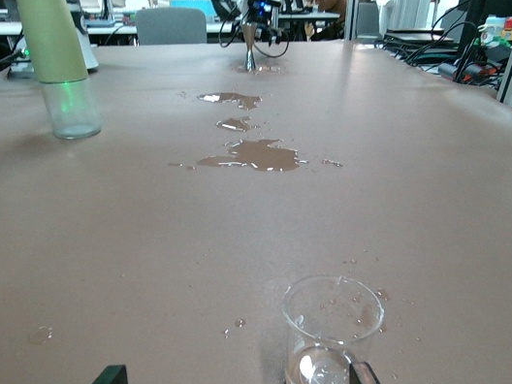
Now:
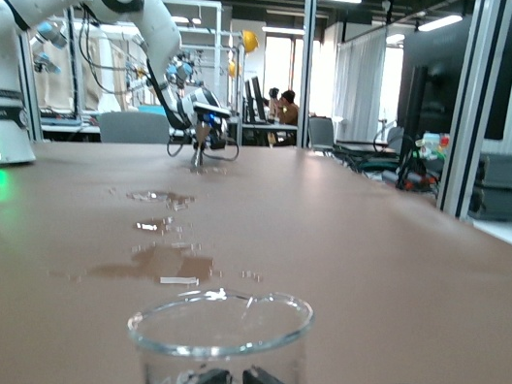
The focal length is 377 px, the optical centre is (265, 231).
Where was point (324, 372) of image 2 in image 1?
[404, 228]
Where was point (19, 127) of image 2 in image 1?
[81, 33]
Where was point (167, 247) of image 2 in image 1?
[253, 142]
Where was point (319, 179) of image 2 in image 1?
[374, 75]
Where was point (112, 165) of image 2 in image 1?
[169, 68]
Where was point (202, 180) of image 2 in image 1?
[260, 80]
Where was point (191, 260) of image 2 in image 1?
[277, 152]
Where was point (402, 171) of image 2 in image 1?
[462, 62]
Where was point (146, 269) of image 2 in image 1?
[243, 159]
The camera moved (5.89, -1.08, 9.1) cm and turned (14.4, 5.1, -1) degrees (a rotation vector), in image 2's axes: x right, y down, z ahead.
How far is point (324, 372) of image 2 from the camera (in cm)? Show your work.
Match in image 1: (404, 228)
Lens distortion: small
With the camera's turn undone = (404, 228) rotated by (-14.4, -5.1, 1) degrees = (370, 326)
Parallax in x = 370 - 324 = 46 px
Pixels from centre = 370 - 265 = 105 px
Depth = (focal length · move right - pixels from centre · move ahead) / parallax = (377 · 5.89 - 105 · 9.1) / 46 = (2220.53 - 955.5) / 46 = 1265.03 / 46 = 27.5 cm
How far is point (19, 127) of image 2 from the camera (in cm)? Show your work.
Match in image 1: (81, 33)
Lens distortion: small
With the camera's turn undone = (81, 33) rotated by (-14.4, -5.1, 1) degrees = (60, 133)
Parallax in x = 60 - 19 = 41 px
Pixels from centre = 60 - 265 = -205 px
Depth = (focal length · move right - pixels from centre · move ahead) / parallax = (377 · 5.89 - (-205) · 9.1) / 41 = (2220.53 - (-1865.5)) / 41 = 4086.03 / 41 = 99.7 cm
